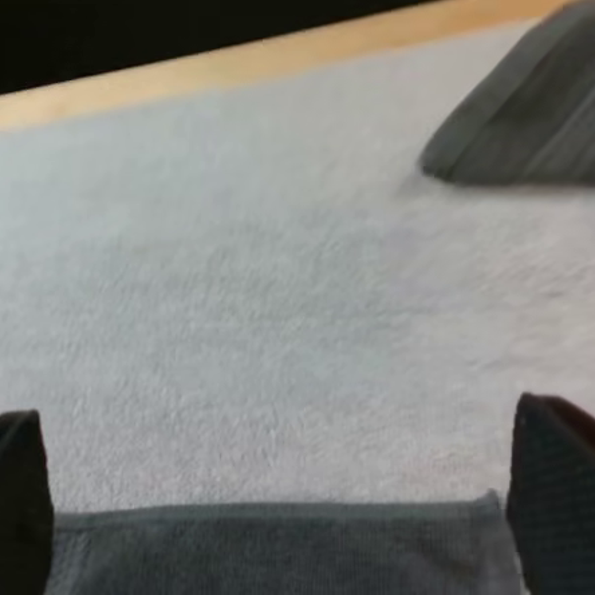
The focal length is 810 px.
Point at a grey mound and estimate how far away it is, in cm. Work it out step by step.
Position in the image: (562, 101)
Edge pixels: (534, 27), (534, 184)
Size in the image = 184 - 27 = 157 px
True size: about 7.8 cm
Distance = focal length * true size / size in the image = 810 * 7.8 / 157 = 40.2 cm
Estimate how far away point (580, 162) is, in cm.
40.1
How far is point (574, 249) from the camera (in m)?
0.40
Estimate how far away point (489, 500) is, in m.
0.35
